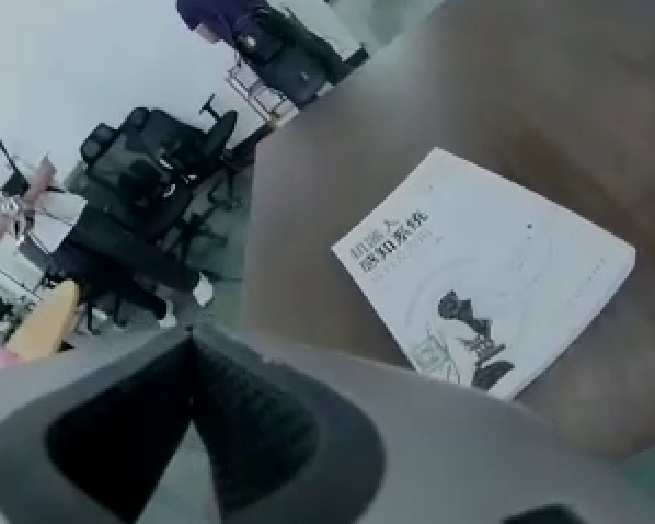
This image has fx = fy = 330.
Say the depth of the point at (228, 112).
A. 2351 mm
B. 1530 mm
A. 2351 mm
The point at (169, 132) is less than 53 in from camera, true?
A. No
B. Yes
A. No
